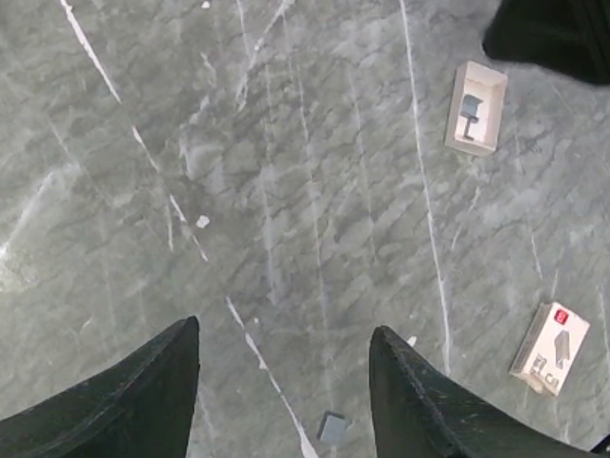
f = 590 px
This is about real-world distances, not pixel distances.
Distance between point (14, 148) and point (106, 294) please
8.5 centimetres
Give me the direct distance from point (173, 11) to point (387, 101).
13.4 centimetres
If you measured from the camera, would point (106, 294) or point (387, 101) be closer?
point (106, 294)
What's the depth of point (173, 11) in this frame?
32.9 centimetres
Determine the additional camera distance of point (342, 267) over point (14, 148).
4.9 centimetres
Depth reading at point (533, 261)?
38.8 centimetres
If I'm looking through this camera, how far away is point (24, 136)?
29.6 centimetres
